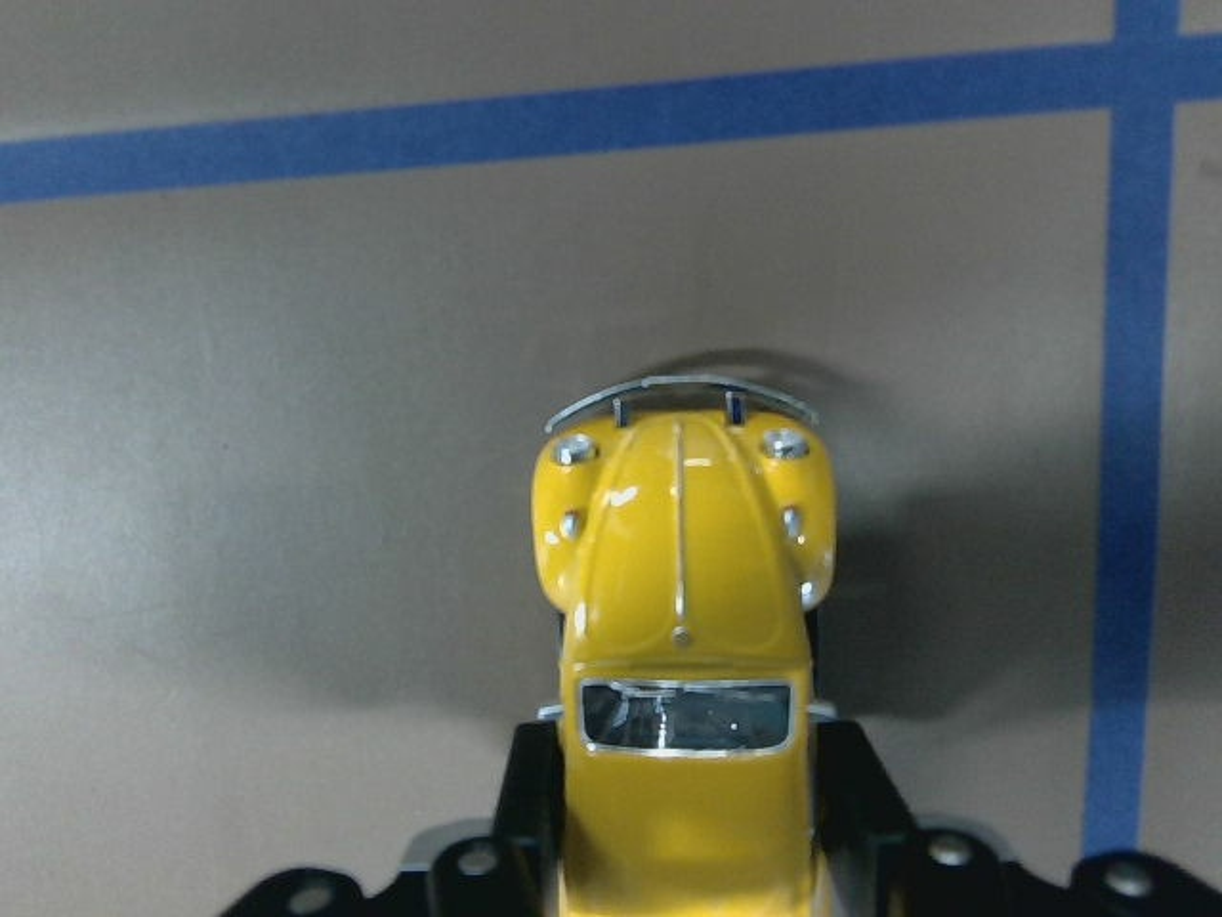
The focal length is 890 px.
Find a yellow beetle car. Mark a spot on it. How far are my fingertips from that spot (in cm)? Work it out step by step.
Where the fingertips would meet: at (684, 779), depth ≈ 16.0 cm
Yellow beetle car: at (684, 495), depth ≈ 13.1 cm
Forward = object depth − fingertip depth = 13.1 − 16.0 = -2.9 cm
Right of the fingertips ≈ -0.2 cm
Down from the fingertips ≈ -5.2 cm
Distance = √(forward² + right² + down²) = √((-2.9)² + (-0.2)² + (-5.2)²) = 6.0 cm
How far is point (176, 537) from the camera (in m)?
0.166
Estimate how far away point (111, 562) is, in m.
0.168
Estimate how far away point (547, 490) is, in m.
0.138
